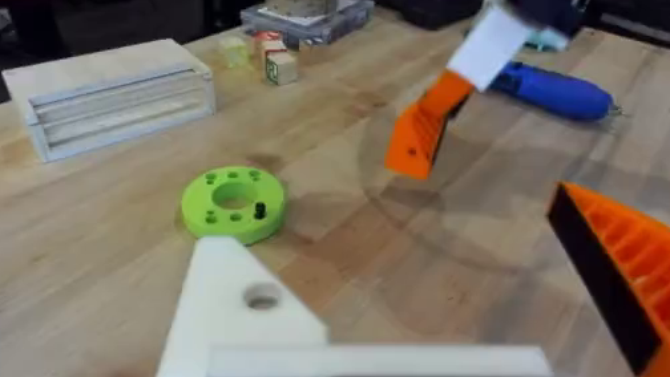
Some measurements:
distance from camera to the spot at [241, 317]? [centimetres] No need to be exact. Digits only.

10

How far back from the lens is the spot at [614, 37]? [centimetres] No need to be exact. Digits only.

84

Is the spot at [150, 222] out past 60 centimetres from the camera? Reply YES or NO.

NO

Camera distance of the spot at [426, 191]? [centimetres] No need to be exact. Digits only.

46

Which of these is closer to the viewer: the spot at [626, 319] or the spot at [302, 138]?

spot at [626, 319]

